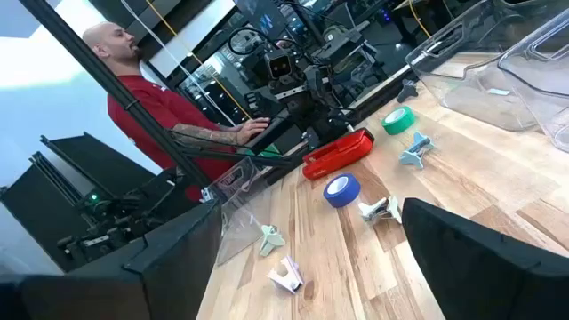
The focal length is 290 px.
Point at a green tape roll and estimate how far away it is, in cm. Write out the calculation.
Pixel: (397, 121)
Edge pixels: (385, 129), (411, 112)
Size in pixels = sqrt((411 - 385)**2 + (129 - 112)**2) = 31 px
Real size ~ 5.9 cm
Distance from the camera = focal length * real size / size in pixels = 290 * 5.9 / 31 = 55.2 cm
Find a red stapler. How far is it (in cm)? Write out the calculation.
Pixel: (348, 149)
Edge pixels: (302, 172), (372, 137)
Size in pixels = sqrt((372 - 302)**2 + (172 - 137)**2) = 78 px
Real size ~ 17.0 cm
Distance from the camera = focal length * real size / size in pixels = 290 * 17.0 / 78 = 63.2 cm
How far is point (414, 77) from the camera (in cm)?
73.3
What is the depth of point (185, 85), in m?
3.551
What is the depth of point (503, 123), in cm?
37.7
